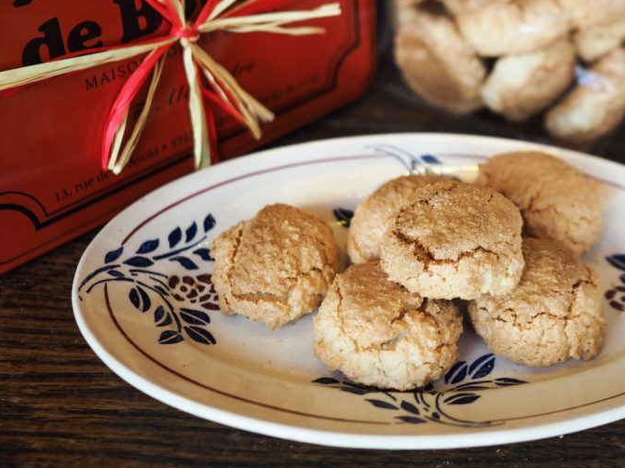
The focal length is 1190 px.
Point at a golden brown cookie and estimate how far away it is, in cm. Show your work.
Position in the image: (384, 331)
Opposite edges: (319, 311), (455, 354)
Span in the image = √((455 - 319)² + (354 - 311)²) = 143 px
Physical span ≈ 4.4 cm
Depth = focal length · physical span / span in the image = 1190 · 4.4 / 143 = 36.6 cm
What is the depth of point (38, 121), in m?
0.41
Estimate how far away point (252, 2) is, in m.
0.46
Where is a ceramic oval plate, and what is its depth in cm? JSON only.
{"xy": [482, 392], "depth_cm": 37.3}
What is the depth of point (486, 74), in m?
0.51
